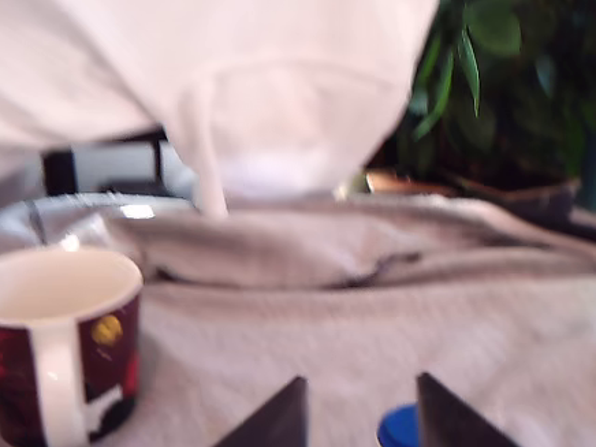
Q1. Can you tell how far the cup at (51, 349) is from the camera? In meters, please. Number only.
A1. 0.287

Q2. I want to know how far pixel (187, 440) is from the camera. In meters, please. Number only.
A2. 0.319

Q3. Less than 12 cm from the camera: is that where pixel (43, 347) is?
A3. No.

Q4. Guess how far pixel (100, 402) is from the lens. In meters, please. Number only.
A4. 0.312

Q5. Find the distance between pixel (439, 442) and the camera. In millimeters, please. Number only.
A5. 102

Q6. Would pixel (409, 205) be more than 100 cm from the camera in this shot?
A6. No.

